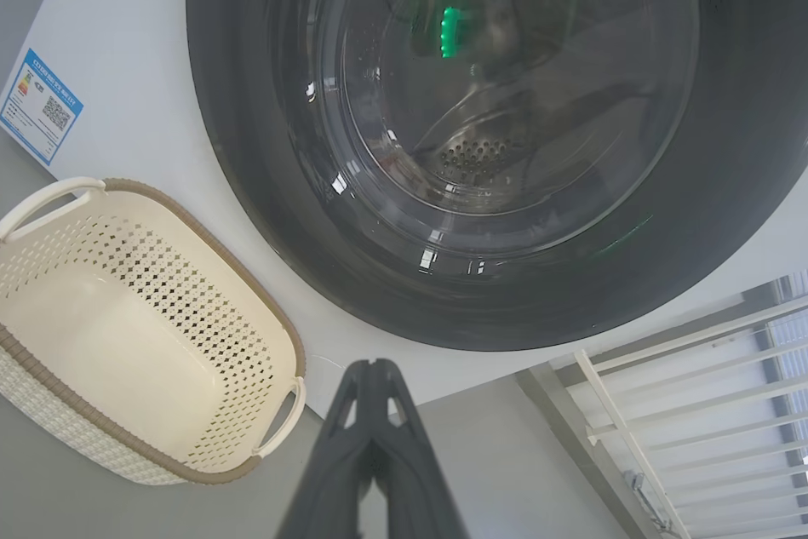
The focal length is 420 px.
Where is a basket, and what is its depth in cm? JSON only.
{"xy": [132, 339], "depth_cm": 48.1}
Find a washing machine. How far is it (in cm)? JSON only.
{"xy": [495, 177], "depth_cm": 39.5}
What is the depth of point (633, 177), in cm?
33.6
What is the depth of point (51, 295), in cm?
42.6
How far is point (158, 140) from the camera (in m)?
0.406
